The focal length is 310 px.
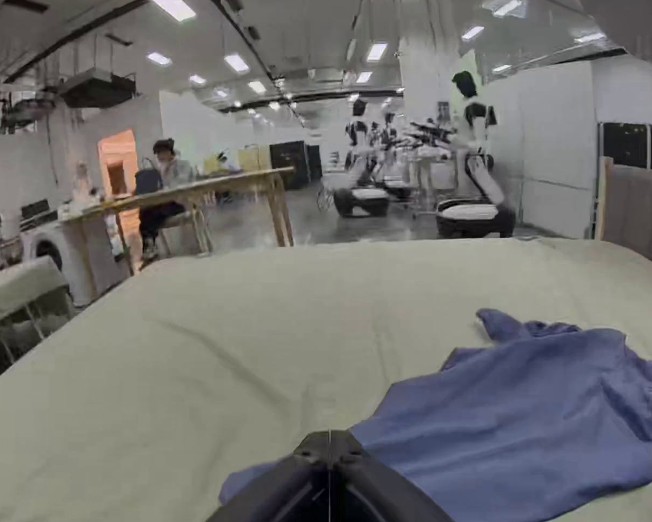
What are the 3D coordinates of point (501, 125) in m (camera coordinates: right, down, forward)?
(2.064, -1.683, 3.096)

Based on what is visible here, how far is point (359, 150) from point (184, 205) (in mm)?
2139

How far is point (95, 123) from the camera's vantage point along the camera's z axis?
5.727 m

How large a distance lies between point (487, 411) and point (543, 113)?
3.357m

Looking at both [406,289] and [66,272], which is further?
[66,272]

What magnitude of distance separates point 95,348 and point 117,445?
345mm

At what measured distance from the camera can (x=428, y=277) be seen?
749 millimetres

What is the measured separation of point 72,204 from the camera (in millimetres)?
1922

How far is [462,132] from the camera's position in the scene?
2.383 meters

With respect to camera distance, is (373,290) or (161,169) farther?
(161,169)

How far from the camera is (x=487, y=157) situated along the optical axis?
2380 mm

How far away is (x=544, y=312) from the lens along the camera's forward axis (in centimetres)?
52.5

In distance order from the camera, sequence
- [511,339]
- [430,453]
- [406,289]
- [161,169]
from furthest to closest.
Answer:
1. [161,169]
2. [406,289]
3. [511,339]
4. [430,453]

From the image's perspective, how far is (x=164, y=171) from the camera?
2.852m

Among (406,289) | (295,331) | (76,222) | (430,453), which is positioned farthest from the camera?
(76,222)

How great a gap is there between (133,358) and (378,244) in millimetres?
836

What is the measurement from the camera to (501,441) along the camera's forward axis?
0.257 m

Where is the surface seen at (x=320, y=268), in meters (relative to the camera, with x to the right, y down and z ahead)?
(-0.015, 0.020, 0.884)

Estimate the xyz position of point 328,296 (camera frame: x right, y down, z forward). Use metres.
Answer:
(0.007, 0.079, 0.687)

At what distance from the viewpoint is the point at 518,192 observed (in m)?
3.032

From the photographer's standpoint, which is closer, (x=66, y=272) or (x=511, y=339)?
(x=511, y=339)

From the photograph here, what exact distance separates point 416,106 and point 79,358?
6.141 meters

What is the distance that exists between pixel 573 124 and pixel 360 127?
236.8cm
